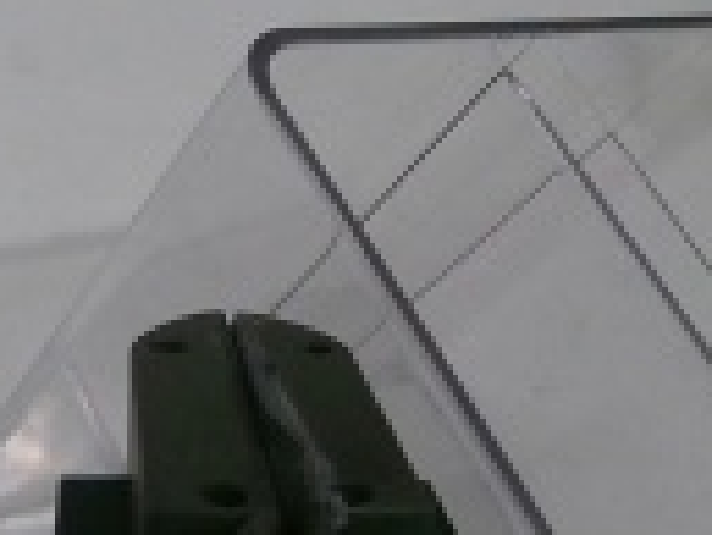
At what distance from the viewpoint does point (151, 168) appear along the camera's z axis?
241 mm

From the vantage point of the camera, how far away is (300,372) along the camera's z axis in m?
0.099

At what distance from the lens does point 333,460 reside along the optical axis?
0.087m

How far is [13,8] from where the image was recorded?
0.245 metres

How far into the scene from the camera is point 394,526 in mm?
83

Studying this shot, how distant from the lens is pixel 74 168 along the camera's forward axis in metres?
0.228

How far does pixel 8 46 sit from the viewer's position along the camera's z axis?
0.237 m

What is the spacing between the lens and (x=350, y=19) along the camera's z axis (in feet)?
1.037
